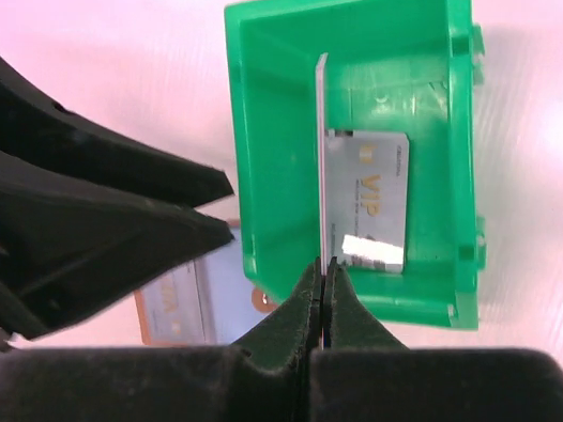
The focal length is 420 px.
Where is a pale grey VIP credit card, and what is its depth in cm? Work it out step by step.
Pixel: (366, 162)
Edge pixels: (362, 266), (367, 132)
Size in pixels = √((367 - 362)² + (266 - 132)²) = 134 px
Real size ≈ 9.0 cm
Distance = focal length · real size / size in pixels = 420 · 9.0 / 134 = 28.2 cm
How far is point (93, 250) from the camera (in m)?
0.164
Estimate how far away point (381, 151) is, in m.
0.270
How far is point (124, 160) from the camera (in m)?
0.189
